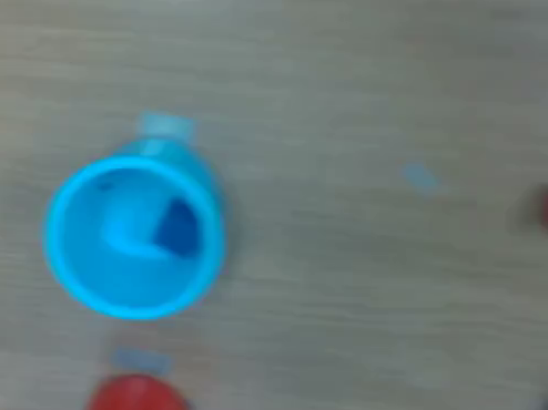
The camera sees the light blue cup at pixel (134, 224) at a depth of 0.445 meters.
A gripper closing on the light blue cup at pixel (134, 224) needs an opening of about 0.118 meters.
